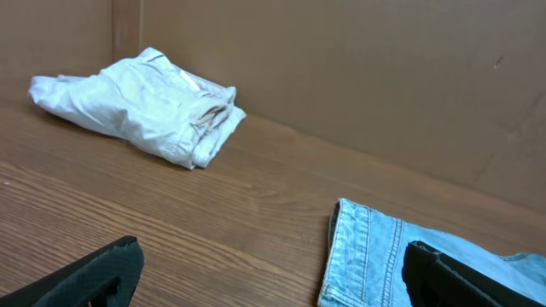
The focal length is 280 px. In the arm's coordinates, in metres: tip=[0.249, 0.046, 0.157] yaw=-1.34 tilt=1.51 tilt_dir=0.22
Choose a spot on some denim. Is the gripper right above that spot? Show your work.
Denim: at (370, 237)
Going straight down, the gripper lands: below the image
Error right in the image ≈ 0.156 m
Error up in the image ≈ 0.170 m
Image right, in the arm's axes = (cos(yaw), sin(yaw)) = (cos(-1.34), sin(-1.34)) = (0.229, -0.973)
Image up, in the arm's axes = (-sin(yaw), cos(yaw)) = (0.973, 0.229)
Move = error right × image right + error up × image up = 0.156 × (0.229, -0.973) + 0.170 × (0.973, 0.229) = (0.201, -0.113) m
Target = tip + move = (0.249, 0.046) + (0.201, -0.113) = (0.450, -0.067) m
Length of the move = √(0.201² + (-0.113)²) = 0.231 m
Lined up (within 0.02 m)? 0.231 ≥ 0.02, so no
